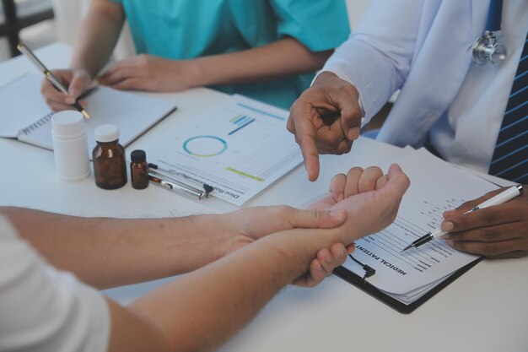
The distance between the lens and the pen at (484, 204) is 113.7 cm.
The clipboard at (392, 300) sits 105.4 cm from the camera.
